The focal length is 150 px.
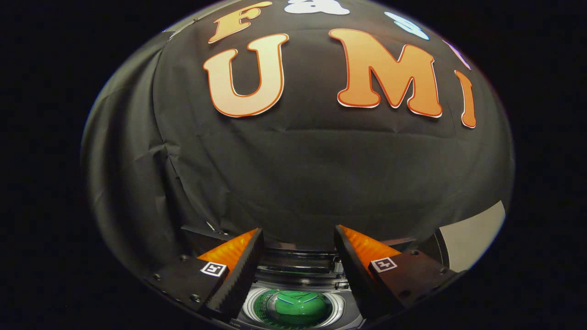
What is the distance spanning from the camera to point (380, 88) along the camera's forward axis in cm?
31.3

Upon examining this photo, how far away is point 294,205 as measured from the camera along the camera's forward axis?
620 mm

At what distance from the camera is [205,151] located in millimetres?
578

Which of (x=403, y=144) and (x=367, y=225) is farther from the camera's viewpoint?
(x=367, y=225)

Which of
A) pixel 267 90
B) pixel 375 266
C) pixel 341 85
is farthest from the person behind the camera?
pixel 267 90

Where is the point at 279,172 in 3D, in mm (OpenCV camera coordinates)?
(-68, 4, 542)

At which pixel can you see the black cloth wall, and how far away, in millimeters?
(298, 174), 529 millimeters

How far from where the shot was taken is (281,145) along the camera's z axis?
481mm

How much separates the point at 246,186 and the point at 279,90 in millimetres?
455

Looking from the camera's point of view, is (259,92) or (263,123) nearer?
(259,92)

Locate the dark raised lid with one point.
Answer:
[298, 261]

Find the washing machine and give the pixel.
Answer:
(250, 305)

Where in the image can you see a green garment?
[298,306]

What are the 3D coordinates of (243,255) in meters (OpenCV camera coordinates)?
(-0.041, 0.074, 0.091)

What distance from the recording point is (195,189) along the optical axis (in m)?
0.620

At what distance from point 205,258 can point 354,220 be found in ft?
2.101

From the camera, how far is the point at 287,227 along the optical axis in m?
0.717

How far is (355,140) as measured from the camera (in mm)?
421

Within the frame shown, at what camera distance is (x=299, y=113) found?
0.411m

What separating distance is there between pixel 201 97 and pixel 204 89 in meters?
0.040

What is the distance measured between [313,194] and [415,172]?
0.403 metres
